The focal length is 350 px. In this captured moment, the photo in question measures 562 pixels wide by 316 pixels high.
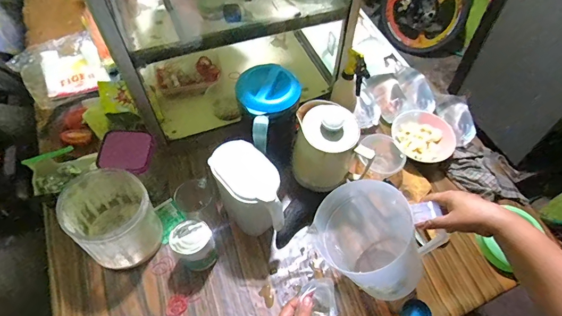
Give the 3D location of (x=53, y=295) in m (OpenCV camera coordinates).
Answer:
(-0.433, 0.265, 0.696)

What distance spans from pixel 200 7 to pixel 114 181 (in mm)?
396

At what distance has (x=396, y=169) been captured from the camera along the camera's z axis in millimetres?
842

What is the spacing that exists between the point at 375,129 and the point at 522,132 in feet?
3.118

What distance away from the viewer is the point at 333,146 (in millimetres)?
687

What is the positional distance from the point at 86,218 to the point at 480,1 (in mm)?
2207

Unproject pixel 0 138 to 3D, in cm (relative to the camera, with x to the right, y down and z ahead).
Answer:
(-110.0, -7.1, 148.6)

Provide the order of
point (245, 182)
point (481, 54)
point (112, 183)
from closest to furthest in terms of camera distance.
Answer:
point (245, 182) < point (112, 183) < point (481, 54)

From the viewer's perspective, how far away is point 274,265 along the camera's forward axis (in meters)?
0.747

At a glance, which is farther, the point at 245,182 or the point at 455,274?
the point at 455,274

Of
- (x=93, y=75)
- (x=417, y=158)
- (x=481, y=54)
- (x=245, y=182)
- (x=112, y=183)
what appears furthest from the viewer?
(x=481, y=54)

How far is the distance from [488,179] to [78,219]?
35.39 inches

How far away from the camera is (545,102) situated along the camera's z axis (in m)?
1.295

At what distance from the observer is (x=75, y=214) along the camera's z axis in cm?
68.9

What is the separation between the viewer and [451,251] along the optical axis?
2.473 feet

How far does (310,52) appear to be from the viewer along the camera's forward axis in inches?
40.68

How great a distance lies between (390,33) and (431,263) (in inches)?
72.44

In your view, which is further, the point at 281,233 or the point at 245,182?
the point at 281,233

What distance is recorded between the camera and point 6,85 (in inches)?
59.86

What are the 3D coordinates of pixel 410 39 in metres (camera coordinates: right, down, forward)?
(0.830, -0.756, 2.253)

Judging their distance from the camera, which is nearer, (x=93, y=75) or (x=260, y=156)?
(x=260, y=156)

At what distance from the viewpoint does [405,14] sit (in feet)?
7.144

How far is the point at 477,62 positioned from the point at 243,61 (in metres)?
1.082
